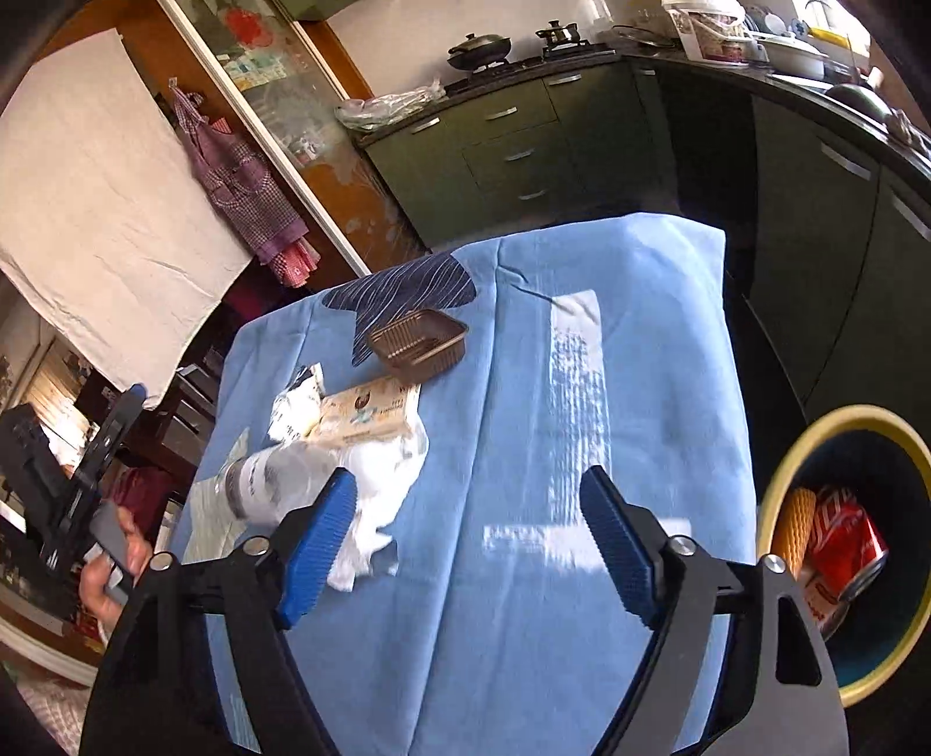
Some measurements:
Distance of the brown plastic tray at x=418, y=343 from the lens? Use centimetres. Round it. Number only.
28

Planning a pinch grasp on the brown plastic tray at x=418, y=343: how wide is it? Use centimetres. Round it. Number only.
7

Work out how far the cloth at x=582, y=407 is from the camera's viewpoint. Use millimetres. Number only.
218

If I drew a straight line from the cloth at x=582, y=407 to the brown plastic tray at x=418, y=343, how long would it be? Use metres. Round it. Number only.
0.14

